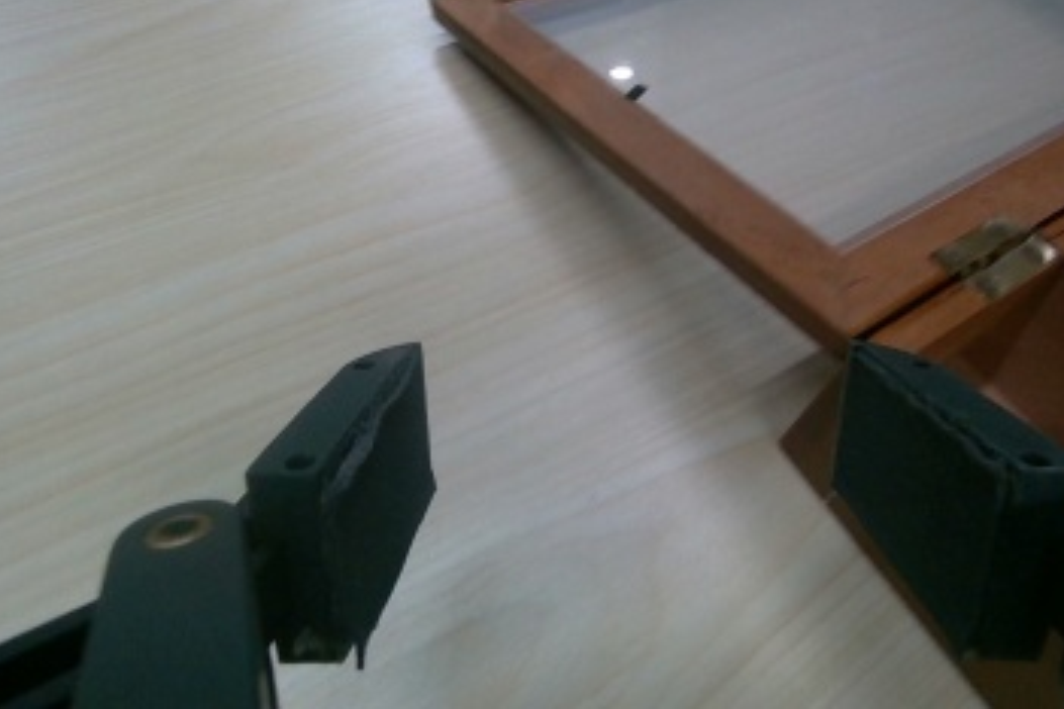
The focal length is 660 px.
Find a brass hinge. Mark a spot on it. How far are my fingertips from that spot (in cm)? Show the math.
Where the fingertips would meet: pixel (626, 389), depth ≈ 11.4 cm
Brass hinge: pixel (1001, 252), depth ≈ 14.4 cm
Forward = object depth - fingertip depth = 14.4 - 11.4 = 3.0 cm
Right of the fingertips ≈ 8.6 cm
Down from the fingertips ≈ -2.8 cm
Total distance = sqrt(forward^2 + right^2 + down^2) = sqrt(3.0^2 + 8.6^2 + (-2.8)^2) = 9.5 cm
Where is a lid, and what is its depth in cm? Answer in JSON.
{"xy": [841, 119], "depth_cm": 23.7}
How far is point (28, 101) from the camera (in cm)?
21.5
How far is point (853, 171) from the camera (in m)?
0.22
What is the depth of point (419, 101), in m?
0.23
